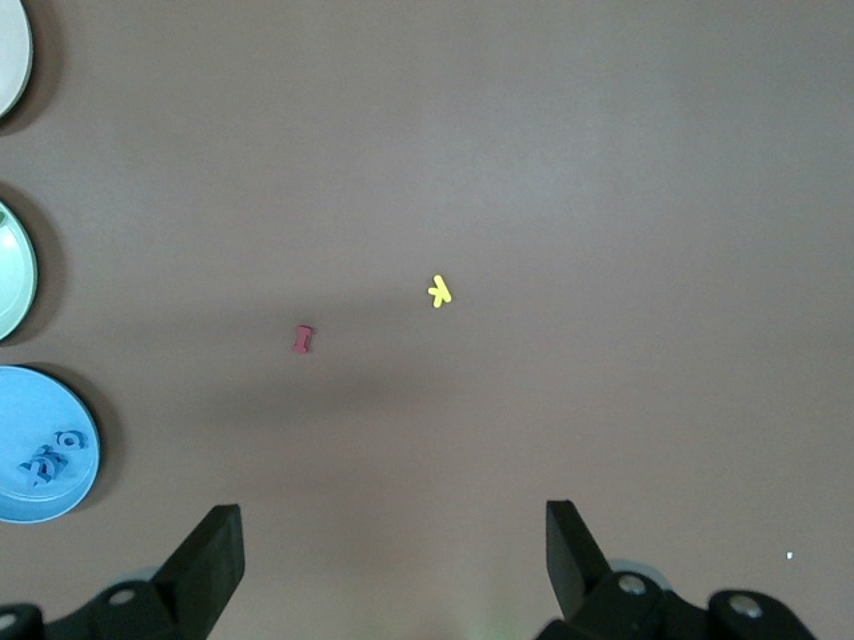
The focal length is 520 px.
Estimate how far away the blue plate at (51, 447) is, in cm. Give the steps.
True size ~ 17.3 cm
Edges: (50, 378), (50, 519)
Apparent size = 519 - 378 = 141 px
Distance = focal length * true size / apparent size = 520 * 17.3 / 141 = 63.8 cm
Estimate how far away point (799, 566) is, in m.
0.650
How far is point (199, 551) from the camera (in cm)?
12.1
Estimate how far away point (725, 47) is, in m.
0.546
